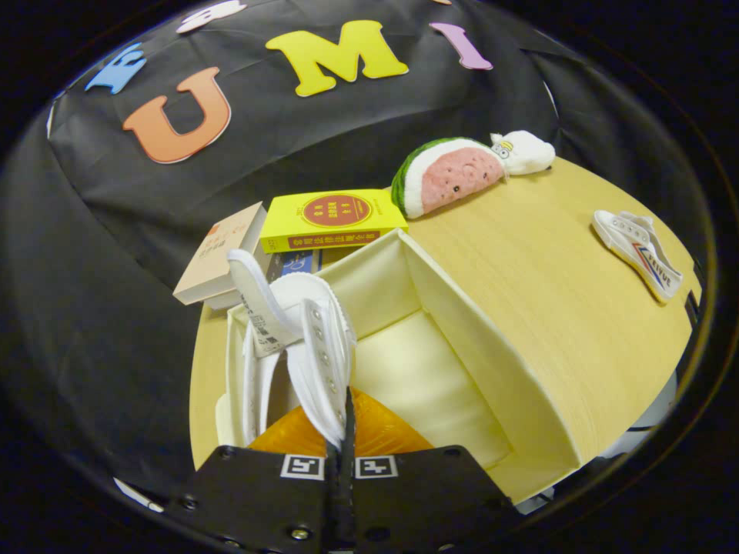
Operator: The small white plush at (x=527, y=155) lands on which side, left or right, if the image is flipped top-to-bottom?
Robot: right
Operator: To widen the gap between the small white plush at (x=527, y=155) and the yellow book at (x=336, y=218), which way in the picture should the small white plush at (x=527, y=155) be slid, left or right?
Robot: right
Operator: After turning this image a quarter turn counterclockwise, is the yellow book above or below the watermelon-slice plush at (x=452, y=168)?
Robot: below
